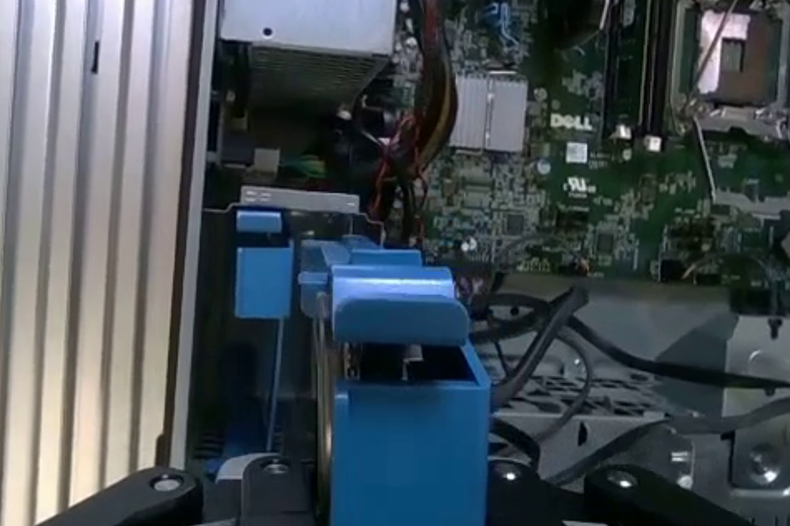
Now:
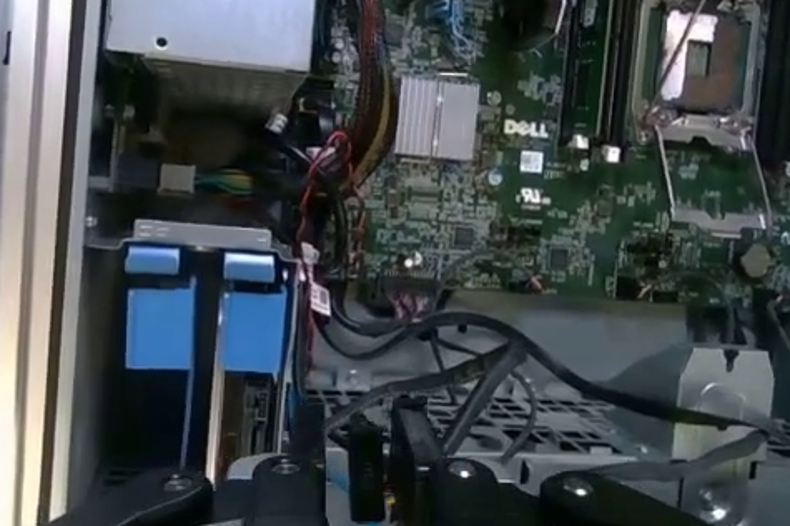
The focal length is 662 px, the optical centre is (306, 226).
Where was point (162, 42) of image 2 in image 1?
[267, 32]
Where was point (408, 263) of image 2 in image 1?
[464, 248]
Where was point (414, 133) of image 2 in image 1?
[468, 127]
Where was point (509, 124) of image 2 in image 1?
[555, 117]
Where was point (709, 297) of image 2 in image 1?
[751, 279]
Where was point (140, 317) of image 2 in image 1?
[247, 271]
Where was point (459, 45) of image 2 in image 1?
[507, 46]
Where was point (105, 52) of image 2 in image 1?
[219, 41]
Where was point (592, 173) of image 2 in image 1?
[635, 163]
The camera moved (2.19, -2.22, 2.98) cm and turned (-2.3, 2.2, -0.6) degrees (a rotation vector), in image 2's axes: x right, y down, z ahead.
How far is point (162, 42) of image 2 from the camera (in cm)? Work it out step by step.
Match in image 1: (267, 32)
Lens distortion: small
Corrected for the turn = (267, 32) rotated by (2.3, -2.2, 0.6) degrees = (243, 2)
Shift in x = 243 - 162 = 81 px
Pixels from centre = 243 - 306 = -63 px
Depth = (focal length * move right - pixels from centre * move ahead) / shift = (662 * 2.19 - (-63) * 2.98) / 81 = (1449.78 - (-187.74)) / 81 = 1637.52 / 81 = 20.2 cm
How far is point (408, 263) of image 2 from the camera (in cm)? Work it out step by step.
Match in image 1: (464, 248)
Lens distortion: small
Corrected for the turn = (464, 248) rotated by (2.3, -2.2, 0.6) degrees = (437, 223)
Shift in y = 223 - 263 = -40 px
Pixels from centre = 223 - 226 = -3 px
Depth = (focal length * move down - pixels from centre * move ahead) / shift = (662 * (-2.22) - (-3) * 2.98) / (-40) = (-1469.64 - (-8.94)) / (-40) = -1460.7 / (-40) = 36.5 cm
